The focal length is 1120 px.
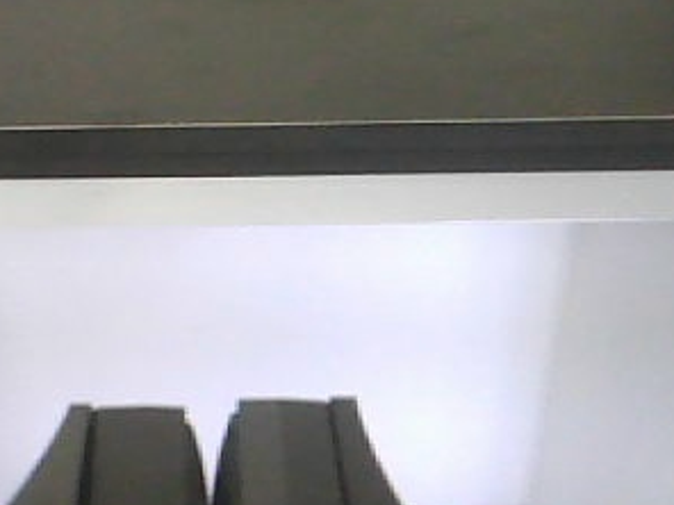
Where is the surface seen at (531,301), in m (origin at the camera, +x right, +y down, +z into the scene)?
(0.162, 0.041, 0.971)

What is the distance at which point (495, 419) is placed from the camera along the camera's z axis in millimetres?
1053

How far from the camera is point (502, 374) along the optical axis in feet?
3.35

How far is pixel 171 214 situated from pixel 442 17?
148mm

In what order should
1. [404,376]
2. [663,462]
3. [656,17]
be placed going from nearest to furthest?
1. [656,17]
2. [663,462]
3. [404,376]

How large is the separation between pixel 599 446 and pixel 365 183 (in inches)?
20.13

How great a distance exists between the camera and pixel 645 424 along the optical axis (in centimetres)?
77.7

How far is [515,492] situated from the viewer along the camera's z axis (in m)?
1.11

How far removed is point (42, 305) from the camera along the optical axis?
94.0 cm

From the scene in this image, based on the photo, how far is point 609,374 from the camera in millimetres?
838

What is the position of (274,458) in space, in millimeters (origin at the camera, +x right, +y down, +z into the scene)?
(-6, 20, 108)

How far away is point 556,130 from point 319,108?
3.46 inches

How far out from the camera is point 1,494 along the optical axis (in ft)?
3.54

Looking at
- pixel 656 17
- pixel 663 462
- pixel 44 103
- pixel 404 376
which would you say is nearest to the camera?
pixel 44 103

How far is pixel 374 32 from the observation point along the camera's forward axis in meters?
0.47

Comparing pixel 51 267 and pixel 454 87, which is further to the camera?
pixel 51 267

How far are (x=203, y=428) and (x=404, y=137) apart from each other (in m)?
0.68

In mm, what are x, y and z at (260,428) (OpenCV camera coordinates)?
(-8, 18, 112)

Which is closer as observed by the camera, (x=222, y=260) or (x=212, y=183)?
(x=212, y=183)

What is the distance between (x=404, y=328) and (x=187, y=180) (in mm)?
576

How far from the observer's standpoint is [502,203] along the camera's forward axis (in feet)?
1.46

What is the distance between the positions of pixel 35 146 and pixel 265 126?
87mm

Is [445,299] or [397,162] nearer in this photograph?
[397,162]
